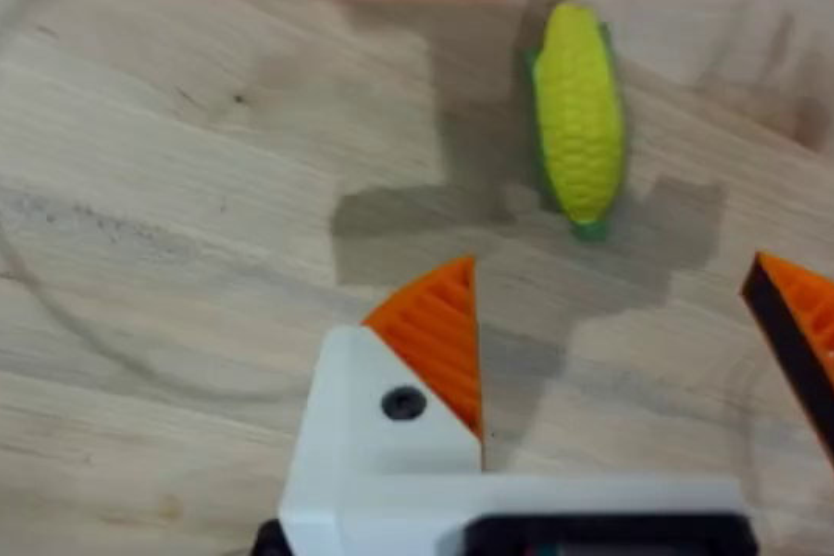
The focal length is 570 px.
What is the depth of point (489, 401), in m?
0.288
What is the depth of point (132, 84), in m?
0.220
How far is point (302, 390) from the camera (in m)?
0.269
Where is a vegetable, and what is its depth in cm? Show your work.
Position in the image: (581, 118)
Opposite edges: (536, 126), (624, 116)
Apparent size = √((624 − 536)² + (126 − 116)²) = 89 px
Physical size ≈ 3.5 cm
Distance = focal length × physical size ÷ apparent size = 570 × 3.5 ÷ 89 = 22.4 cm
